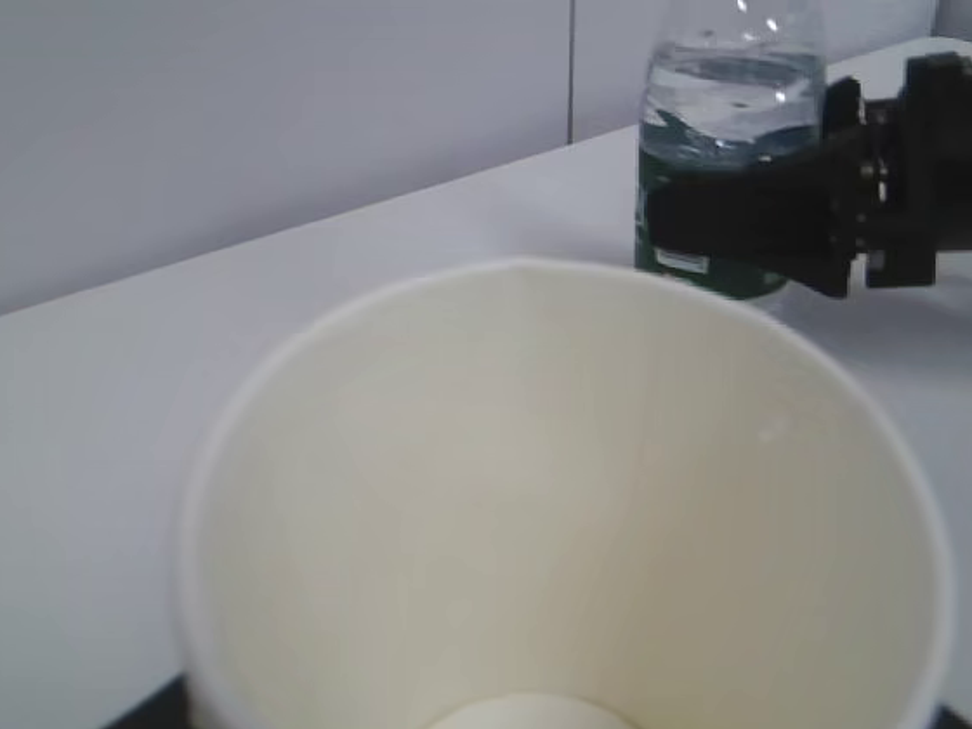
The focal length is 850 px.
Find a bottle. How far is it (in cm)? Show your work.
Location: (731, 120)
Edges: (640, 130), (787, 153)
Apparent size = √((787 - 640)² + (153 - 130)²) = 149 px
True size ≈ 5.4 cm
Depth = focal length × true size / apparent size = 850 × 5.4 / 149 = 30.8 cm
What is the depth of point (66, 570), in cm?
25.6
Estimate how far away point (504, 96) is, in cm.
48.7
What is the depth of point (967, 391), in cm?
32.6
